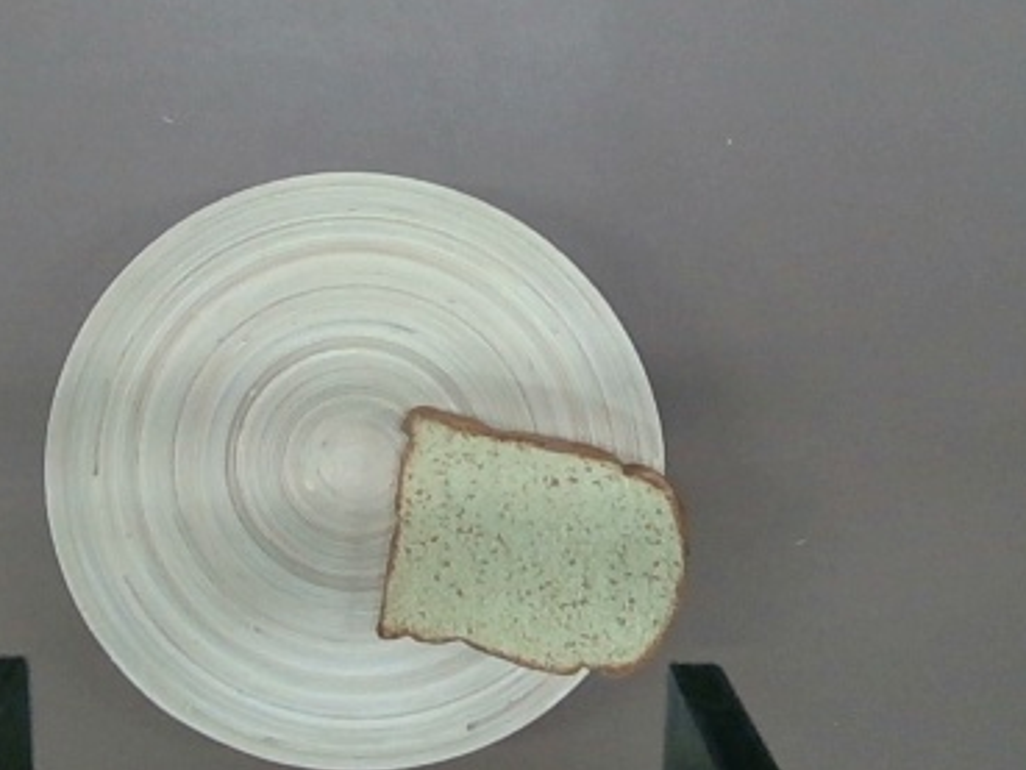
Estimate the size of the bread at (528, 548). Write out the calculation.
Real size: about 13.8 cm
Edge pixels: (397, 520), (679, 581)
Apparent size = sqrt((679 - 397)^2 + (581 - 520)^2) = 289 px
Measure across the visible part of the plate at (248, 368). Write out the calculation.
Real size: about 30.2 cm
Edge pixels: (238, 746), (448, 189)
Apparent size = sqrt((448 - 238)^2 + (746 - 189)^2) = 595 px
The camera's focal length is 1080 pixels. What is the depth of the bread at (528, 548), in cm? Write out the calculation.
Distance from the camera = focal length * real size / apparent size = 1080 * 13.8 / 289 = 51.6 cm
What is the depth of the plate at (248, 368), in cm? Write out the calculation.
Distance from the camera = focal length * real size / apparent size = 1080 * 30.2 / 595 = 54.8 cm
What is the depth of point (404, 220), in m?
0.515
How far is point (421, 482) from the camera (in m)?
0.533
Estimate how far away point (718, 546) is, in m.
0.567
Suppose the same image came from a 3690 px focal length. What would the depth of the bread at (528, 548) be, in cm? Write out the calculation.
Distance from the camera = focal length * real size / apparent size = 3690 * 13.8 / 289 = 176.2 cm
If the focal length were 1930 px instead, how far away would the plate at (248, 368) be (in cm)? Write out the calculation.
Distance from the camera = focal length * real size / apparent size = 1930 * 30.2 / 595 = 98.0 cm
